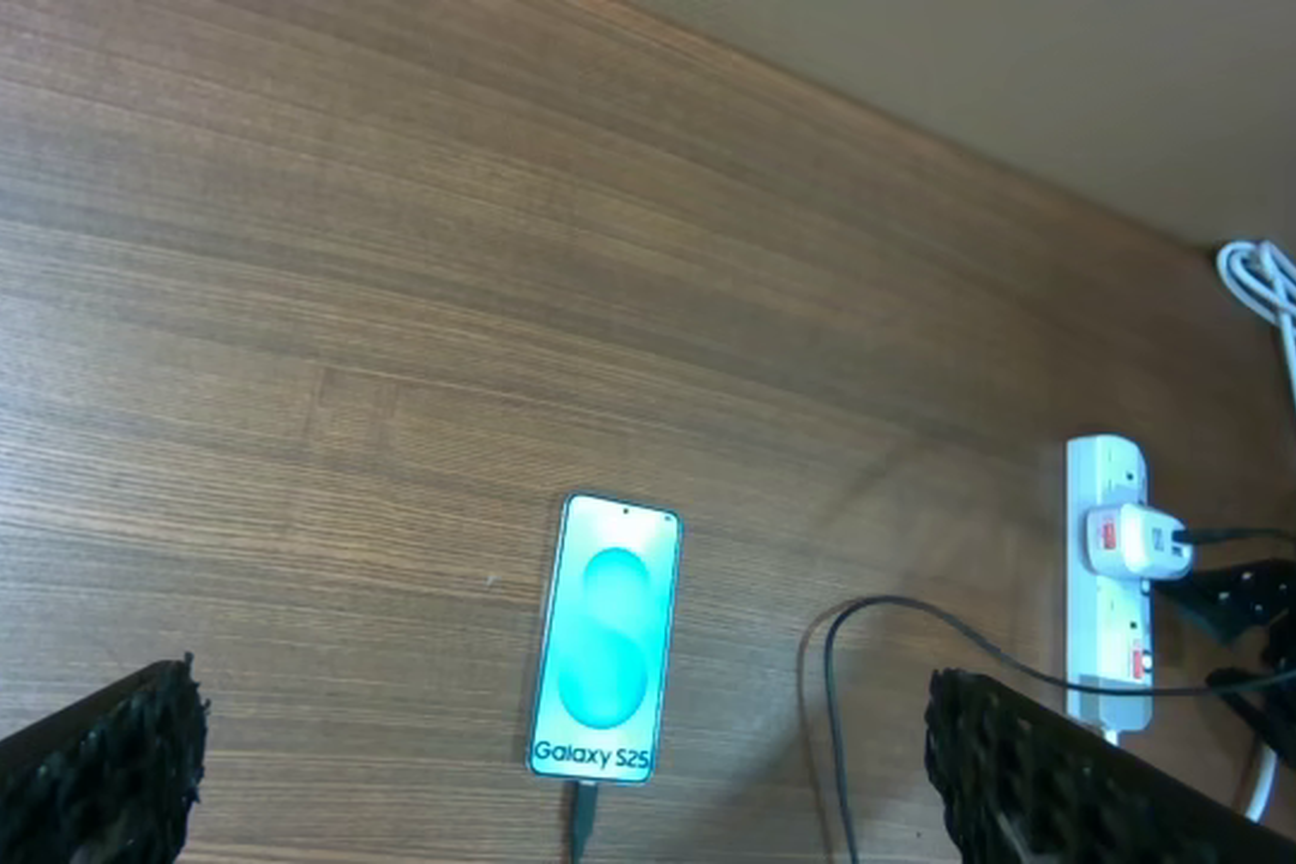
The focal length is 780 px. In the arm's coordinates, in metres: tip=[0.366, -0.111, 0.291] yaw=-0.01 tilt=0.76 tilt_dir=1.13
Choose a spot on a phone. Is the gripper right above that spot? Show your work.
Phone: at (596, 721)
Going straight down, the gripper lands at: (345, 630)
Error right in the picture: about 0.129 m
Error up in the picture: about -0.047 m
Picture right, in the arm's axes = (cos(yaw), sin(yaw)) = (cos(-0.01), sin(-0.01)) = (1.000, -0.010)
Picture up, in the arm's axes = (-sin(yaw), cos(yaw)) = (0.010, 1.000)
Move = error right * picture right + error up * picture up = 0.129 * (1.000, -0.010) + (-0.047) * (0.010, 1.000) = (0.129, -0.048) m
Goal = tip + move = (0.366, -0.111) + (0.129, -0.048) = (0.495, -0.159) m
Length of the move = sqrt(0.129^2 + (-0.048)^2) = 0.138 m
Lined up (within 0.02 m)? 0.138 >= 0.02, so no
